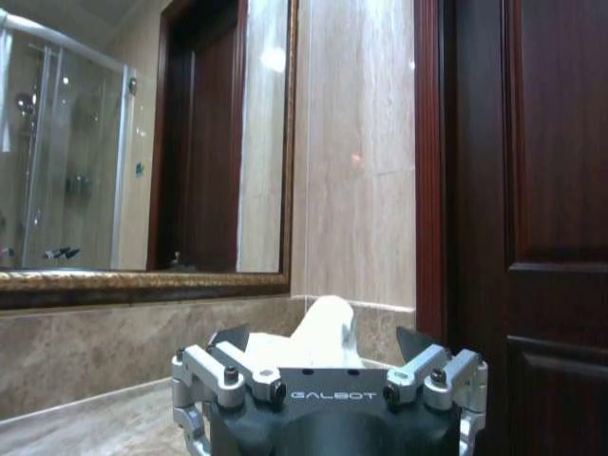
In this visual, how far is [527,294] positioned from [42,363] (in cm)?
97.6

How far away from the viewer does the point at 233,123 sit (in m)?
1.34

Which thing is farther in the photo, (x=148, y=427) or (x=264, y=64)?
(x=264, y=64)

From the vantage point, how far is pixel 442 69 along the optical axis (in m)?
0.80

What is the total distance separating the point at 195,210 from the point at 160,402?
1183mm

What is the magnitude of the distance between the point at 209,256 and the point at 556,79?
1.35 metres

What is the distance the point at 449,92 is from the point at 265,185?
66.5 cm

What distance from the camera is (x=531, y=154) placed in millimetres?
751

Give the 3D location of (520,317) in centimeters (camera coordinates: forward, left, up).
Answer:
(73.9, -51.4, -15.4)

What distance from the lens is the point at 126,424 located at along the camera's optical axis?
0.47m

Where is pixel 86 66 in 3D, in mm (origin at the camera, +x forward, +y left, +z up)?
(1955, 1386, 788)

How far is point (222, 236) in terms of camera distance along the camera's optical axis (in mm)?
1441

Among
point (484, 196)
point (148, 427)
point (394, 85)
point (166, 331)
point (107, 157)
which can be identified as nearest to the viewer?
point (148, 427)

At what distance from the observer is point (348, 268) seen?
936mm

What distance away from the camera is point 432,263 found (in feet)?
2.52

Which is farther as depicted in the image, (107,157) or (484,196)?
(107,157)

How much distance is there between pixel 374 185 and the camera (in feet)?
2.97

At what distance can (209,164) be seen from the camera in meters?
1.57

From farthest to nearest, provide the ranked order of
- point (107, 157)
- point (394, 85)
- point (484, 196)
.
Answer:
point (107, 157) > point (394, 85) > point (484, 196)

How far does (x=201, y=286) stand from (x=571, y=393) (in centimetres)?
83.5

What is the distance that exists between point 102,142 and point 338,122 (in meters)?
1.81

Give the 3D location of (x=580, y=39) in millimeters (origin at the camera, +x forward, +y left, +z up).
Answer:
(710, -633, 333)

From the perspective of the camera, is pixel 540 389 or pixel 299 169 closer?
pixel 540 389
